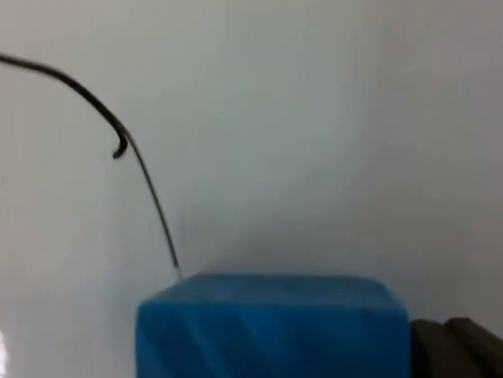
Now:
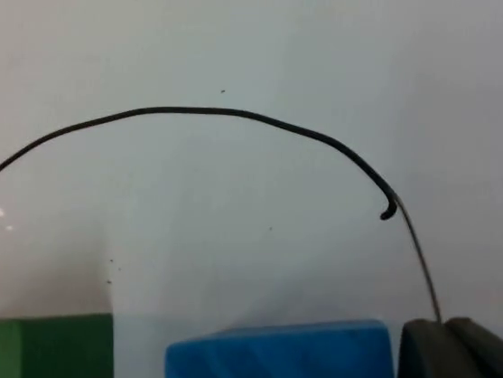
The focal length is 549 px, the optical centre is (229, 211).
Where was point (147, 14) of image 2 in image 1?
out of view
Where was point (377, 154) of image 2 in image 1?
[105, 86]
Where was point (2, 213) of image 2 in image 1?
out of view
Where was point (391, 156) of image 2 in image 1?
[119, 88]
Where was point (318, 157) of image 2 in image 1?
[45, 95]
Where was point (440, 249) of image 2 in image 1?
[172, 184]
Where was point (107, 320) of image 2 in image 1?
out of view
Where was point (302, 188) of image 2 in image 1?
[32, 131]
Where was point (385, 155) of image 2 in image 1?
[113, 86]
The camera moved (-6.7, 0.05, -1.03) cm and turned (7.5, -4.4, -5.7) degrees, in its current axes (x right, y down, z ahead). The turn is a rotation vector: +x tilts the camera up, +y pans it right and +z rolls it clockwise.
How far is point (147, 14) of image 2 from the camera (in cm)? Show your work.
Match in image 1: out of view, so can't triangulate
Depth by eye ≈ 20.2 cm
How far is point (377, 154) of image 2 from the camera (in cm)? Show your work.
Match in image 1: (105, 86)
Lens distortion: small
Without the rotation = (105, 86) rotated by (-7.5, 4.4, 5.7) degrees = (160, 152)
Shift in x = 160 - 377 = -217 px
Pixels from centre = 160 - 229 = -69 px
Depth = (focal length · move right - pixels from centre · move ahead) / shift = (549 · (-6.7) - (-69) · (-1.03)) / (-217) = (-3678.3 - 71.07) / (-217) = -3749.37 / (-217) = 17.3 cm
